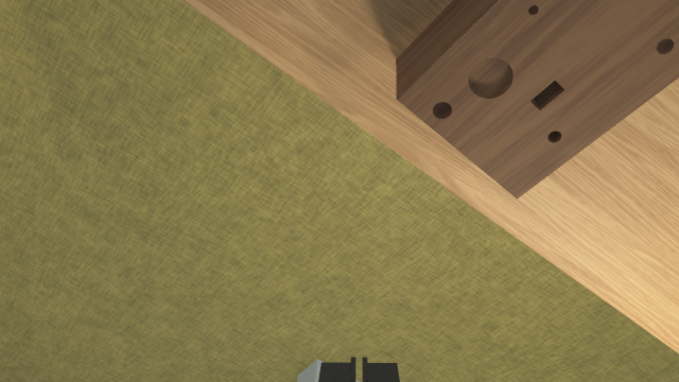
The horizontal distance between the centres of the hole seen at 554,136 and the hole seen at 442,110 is 9 centimetres.
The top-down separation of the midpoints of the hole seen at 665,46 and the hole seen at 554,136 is 10 centimetres.
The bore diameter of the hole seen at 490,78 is 3 centimetres.
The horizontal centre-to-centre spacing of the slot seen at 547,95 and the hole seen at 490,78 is 5 centimetres.
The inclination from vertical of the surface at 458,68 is 90°.
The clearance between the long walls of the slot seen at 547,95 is 1 centimetre.
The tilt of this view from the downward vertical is 36°.
